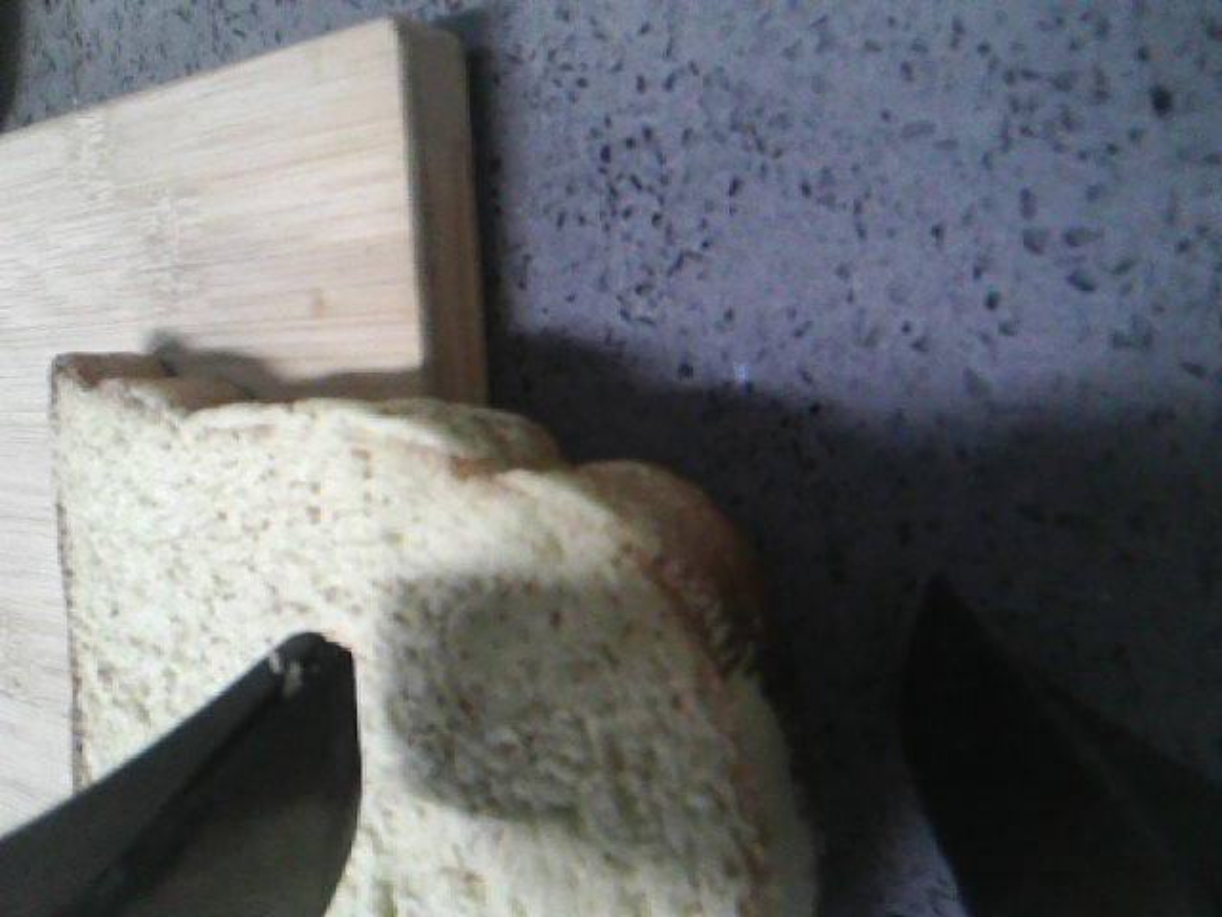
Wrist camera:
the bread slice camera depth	12.2 centimetres
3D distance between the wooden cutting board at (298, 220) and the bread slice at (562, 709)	9.5 centimetres
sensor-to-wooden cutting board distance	16.1 centimetres
